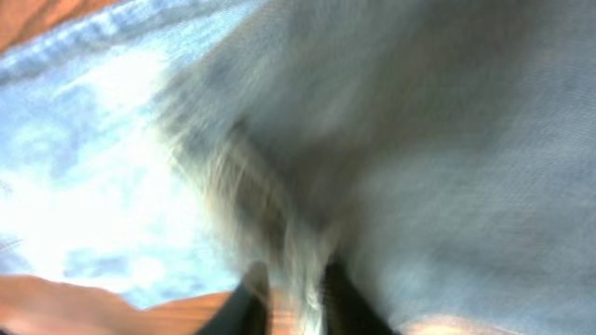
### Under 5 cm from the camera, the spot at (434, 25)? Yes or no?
No

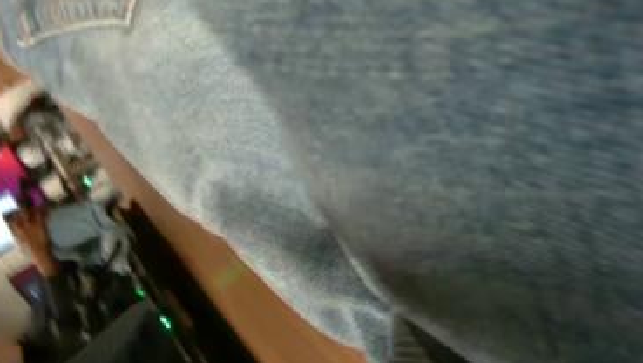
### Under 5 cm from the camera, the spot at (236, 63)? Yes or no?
No

